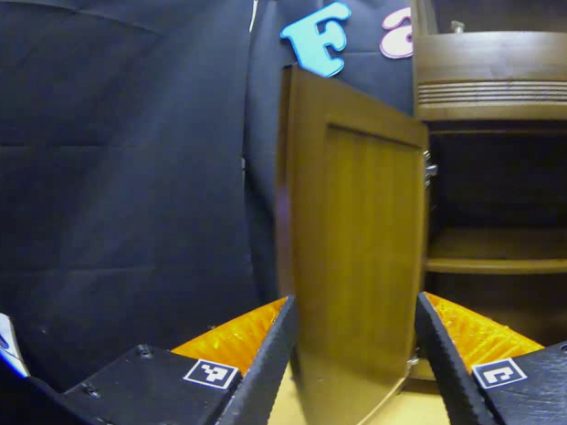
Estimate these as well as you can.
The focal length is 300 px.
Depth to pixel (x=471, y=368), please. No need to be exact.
Its depth is about 67 mm.
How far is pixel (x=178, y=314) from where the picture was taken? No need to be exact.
About 714 mm.
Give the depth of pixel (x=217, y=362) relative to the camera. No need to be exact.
Its depth is about 94 mm.
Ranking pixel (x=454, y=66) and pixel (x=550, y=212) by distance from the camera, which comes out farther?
It's pixel (x=550, y=212).
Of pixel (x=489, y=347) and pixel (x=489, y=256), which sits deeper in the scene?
I think pixel (x=489, y=256).
